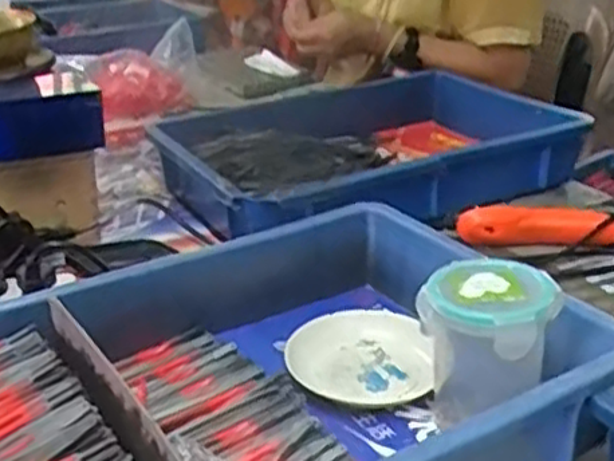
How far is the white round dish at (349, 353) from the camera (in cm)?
63.2
